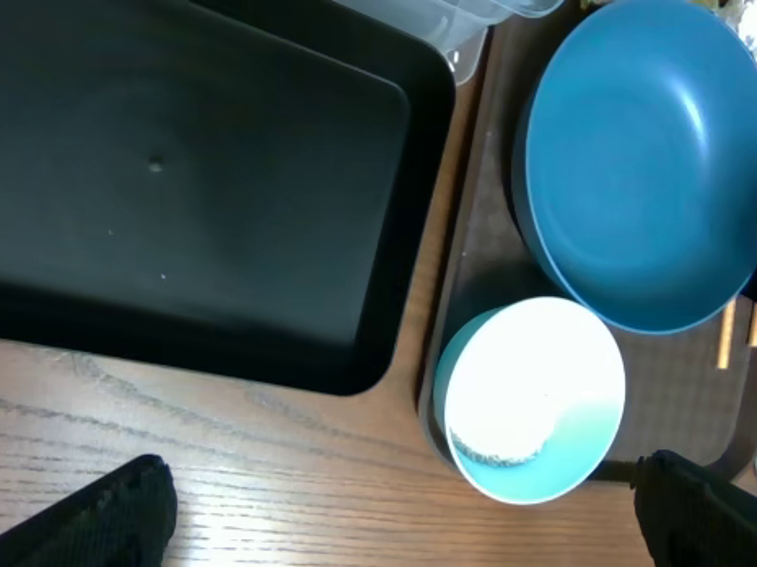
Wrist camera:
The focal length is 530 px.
How far off are the gripper fingertips from the black tray at (160,157)? Reply in plain English. Looks like 23.2 cm.
How far off are the gripper fingertips from the blue bowl at (648,170)? Reply in plain English. Looks like 34.2 cm.
